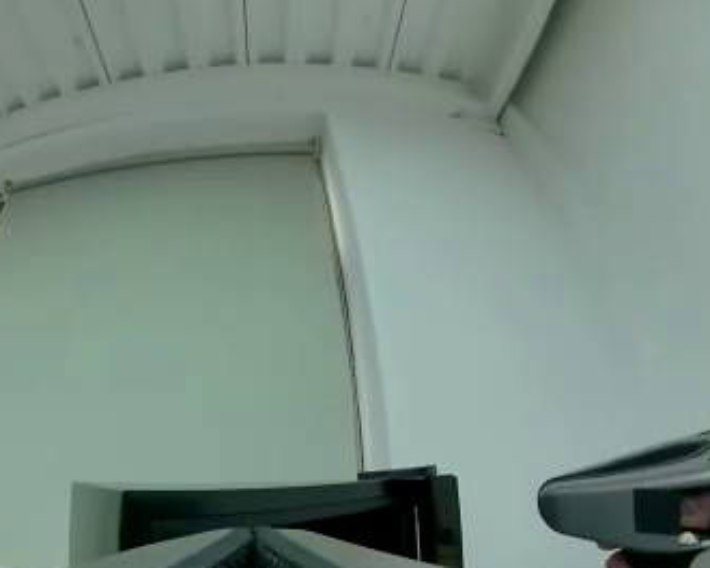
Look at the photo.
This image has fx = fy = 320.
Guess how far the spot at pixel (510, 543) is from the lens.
2.5 feet

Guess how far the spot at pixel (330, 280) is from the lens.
4.5 feet

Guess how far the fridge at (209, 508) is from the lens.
0.7 feet

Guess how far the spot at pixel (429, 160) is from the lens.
5.3 feet

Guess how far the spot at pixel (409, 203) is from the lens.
4.6 feet

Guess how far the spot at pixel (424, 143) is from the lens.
5.6 feet

